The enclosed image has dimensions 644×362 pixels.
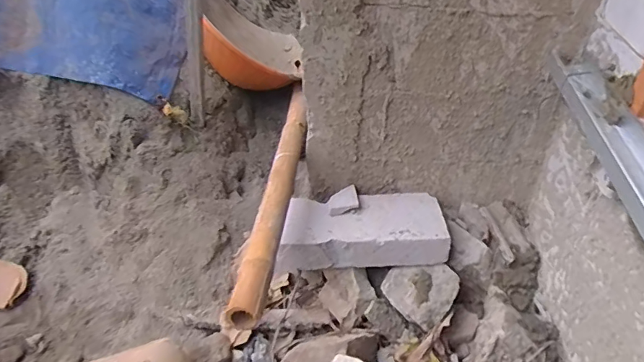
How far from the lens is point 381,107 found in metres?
1.020

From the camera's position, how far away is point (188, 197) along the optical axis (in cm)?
112.7

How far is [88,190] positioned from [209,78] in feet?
1.340

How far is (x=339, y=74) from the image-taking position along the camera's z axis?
97.0cm

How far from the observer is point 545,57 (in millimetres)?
894

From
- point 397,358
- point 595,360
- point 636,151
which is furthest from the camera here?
point 397,358

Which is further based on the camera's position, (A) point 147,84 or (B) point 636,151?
(A) point 147,84

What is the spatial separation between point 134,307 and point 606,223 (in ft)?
3.287

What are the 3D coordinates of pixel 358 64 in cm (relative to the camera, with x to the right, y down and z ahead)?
(8.0, -25.2, 95.2)

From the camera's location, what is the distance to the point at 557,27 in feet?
2.775

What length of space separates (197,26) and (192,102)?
0.202 m

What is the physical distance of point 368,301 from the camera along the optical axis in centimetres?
102.7

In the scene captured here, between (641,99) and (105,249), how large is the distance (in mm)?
1158

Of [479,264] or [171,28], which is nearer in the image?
[479,264]

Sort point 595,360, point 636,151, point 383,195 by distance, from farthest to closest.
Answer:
point 383,195 > point 595,360 > point 636,151

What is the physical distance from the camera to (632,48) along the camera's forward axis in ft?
2.277

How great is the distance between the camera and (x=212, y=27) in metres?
1.076

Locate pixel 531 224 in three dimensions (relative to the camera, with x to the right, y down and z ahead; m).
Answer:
(0.519, 0.106, 1.098)

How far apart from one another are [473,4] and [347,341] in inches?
27.77

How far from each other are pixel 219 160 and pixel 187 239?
8.51 inches

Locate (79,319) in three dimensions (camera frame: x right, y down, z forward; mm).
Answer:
(-553, 313, 1113)

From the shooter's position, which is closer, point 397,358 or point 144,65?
point 397,358

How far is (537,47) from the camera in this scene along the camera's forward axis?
34.70 inches
